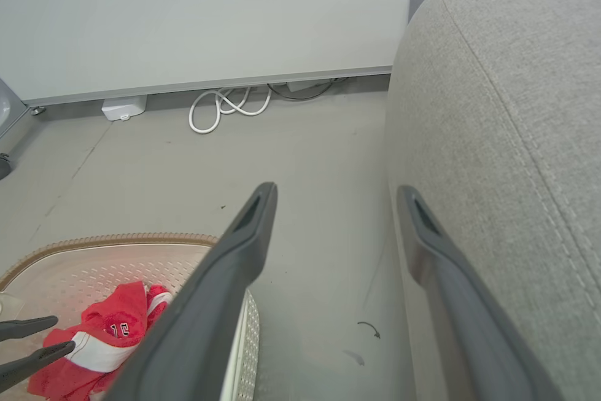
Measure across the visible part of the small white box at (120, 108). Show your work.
Physical size ≈ 10.0 cm
Edge pixels: (102, 111), (145, 106)
Apparent size = √((145 - 102)² + (111 - 106)²) = 43 px
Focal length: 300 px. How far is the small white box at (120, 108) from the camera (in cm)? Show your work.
Distance from the camera = focal length · physical size / apparent size = 300 · 10.0 / 43 = 69.8 cm
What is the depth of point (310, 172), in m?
0.591
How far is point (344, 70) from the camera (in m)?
0.679
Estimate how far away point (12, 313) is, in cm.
31.5
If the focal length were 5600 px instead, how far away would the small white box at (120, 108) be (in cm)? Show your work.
Distance from the camera = focal length · physical size / apparent size = 5600 · 10.0 / 43 = 1302.3 cm
